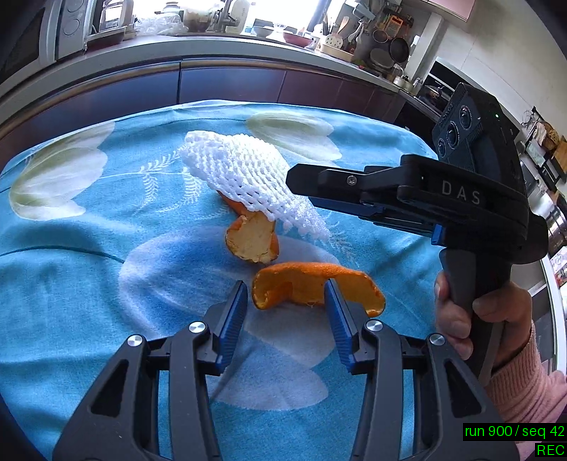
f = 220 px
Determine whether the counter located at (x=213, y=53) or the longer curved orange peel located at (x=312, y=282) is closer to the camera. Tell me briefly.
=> Going with the longer curved orange peel.
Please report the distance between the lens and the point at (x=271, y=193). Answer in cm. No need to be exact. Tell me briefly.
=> About 13 cm from the camera.
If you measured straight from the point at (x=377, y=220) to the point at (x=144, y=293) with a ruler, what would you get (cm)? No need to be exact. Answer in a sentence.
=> They're about 17 cm apart.
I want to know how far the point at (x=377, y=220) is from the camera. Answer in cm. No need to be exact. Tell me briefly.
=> Around 16 cm.
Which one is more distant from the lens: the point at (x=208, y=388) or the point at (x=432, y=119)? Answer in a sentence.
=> The farther one is the point at (x=432, y=119).
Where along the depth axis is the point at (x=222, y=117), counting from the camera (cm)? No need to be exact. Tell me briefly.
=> Roughly 23 cm.
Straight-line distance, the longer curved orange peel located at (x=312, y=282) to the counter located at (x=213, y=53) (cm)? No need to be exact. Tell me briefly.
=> 54 cm or so.
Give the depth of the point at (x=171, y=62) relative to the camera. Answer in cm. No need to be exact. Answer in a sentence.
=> It's roughly 32 cm from the lens.
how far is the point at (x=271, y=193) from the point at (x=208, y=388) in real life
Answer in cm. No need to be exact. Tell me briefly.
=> ~12 cm
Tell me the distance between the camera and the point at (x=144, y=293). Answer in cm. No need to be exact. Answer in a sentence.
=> It's roughly 11 cm from the lens.
